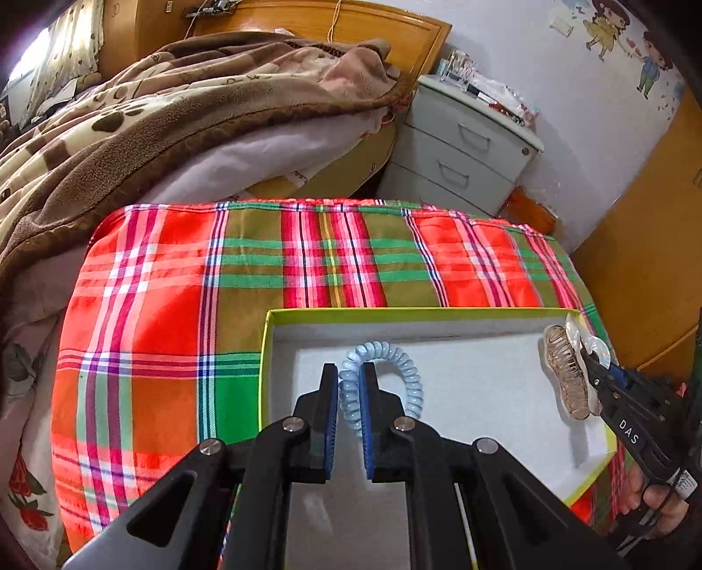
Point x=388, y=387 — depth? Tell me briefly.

About 14.5 centimetres.

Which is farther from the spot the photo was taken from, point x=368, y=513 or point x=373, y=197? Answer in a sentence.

Point x=373, y=197 is the more distant one.

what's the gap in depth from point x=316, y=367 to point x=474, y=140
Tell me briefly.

45.6 centimetres more distance.

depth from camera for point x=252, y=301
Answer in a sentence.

Point x=252, y=301 sits about 15.6 centimetres away.

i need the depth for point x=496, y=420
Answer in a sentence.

It's roughly 15.0 centimetres from the lens.

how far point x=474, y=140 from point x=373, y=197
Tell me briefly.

Roughly 39.3 centimetres.

